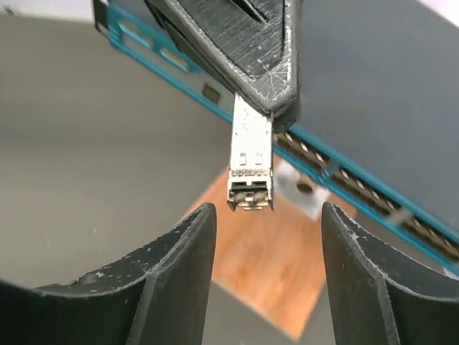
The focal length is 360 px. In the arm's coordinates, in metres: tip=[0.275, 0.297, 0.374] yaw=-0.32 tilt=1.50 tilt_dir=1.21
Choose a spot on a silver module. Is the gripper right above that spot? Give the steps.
Silver module: at (250, 182)
Spot straight below the gripper: (145, 342)
Offset right in the image ~ -0.021 m (as if seen from straight overhead; perspective puts the point's pixel right of the landing spot)
Offset up in the image ~ -0.010 m (as if seen from straight overhead; perspective puts the point's pixel above the landing spot)
Image right, in the arm's axes = (cos(yaw), sin(yaw)) = (cos(-0.32), sin(-0.32)) = (0.949, -0.315)
Image up, in the arm's axes = (-sin(yaw), cos(yaw)) = (0.315, 0.949)
Move = offset right * image right + offset up * image up = -0.021 * (0.949, -0.315) + (-0.010) * (0.315, 0.949) = (-0.023, -0.003) m
Goal = tip + move = (0.275, 0.297) + (-0.023, -0.003) = (0.252, 0.294) m
Distance to move = sqrt((-0.023)**2 + (-0.003)**2) = 0.023 m
Lined up (within 0.02 m)? 0.023 >= 0.02, so no
